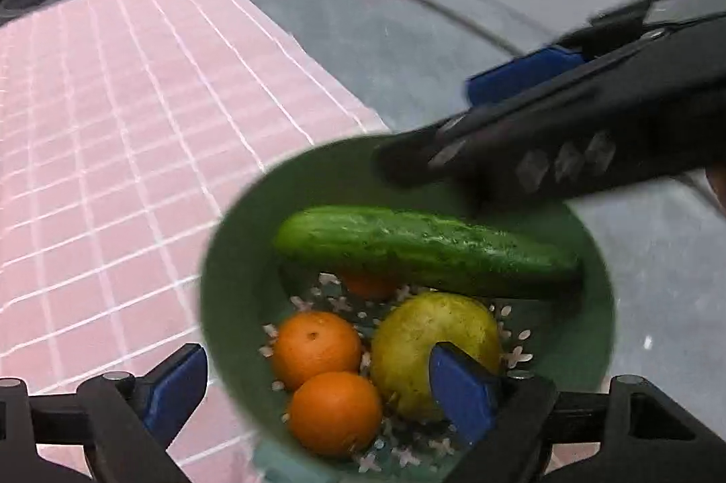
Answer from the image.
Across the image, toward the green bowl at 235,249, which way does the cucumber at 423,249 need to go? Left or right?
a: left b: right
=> a
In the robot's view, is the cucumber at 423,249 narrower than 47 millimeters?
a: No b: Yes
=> b
